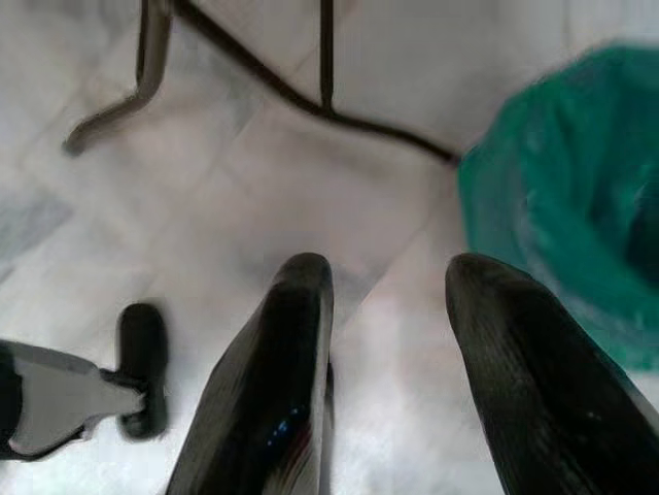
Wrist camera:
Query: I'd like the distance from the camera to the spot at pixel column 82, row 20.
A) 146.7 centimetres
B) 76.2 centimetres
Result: B) 76.2 centimetres
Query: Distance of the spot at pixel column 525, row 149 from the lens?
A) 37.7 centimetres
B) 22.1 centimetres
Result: A) 37.7 centimetres
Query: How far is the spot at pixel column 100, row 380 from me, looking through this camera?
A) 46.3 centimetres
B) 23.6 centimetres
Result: A) 46.3 centimetres
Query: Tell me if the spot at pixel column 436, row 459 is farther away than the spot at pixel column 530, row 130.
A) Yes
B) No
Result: A) Yes
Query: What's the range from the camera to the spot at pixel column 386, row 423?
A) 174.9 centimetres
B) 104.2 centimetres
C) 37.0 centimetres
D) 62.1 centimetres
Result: D) 62.1 centimetres
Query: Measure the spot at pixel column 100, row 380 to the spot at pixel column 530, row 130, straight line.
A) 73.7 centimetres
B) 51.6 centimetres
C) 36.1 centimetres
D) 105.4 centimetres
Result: B) 51.6 centimetres
